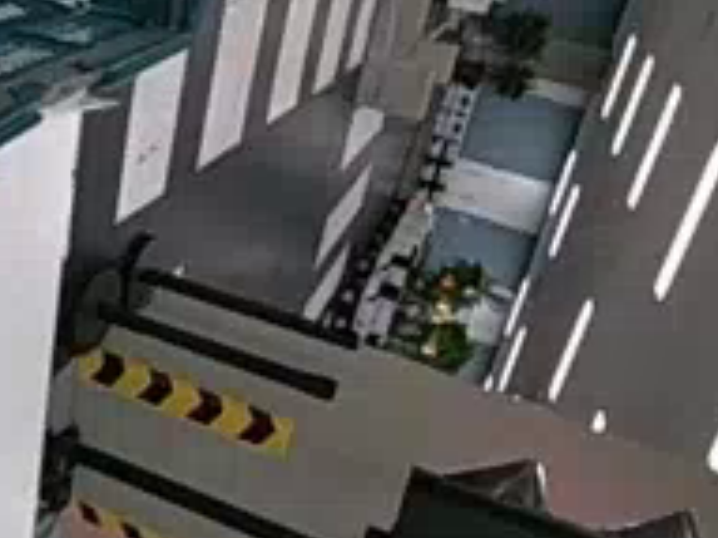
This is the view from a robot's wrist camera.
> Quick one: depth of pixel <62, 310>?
256 cm
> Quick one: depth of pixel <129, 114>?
257 cm
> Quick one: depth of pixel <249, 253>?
485 cm
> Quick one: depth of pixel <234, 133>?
377 cm
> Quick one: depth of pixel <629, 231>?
848 cm
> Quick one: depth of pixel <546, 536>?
191 cm
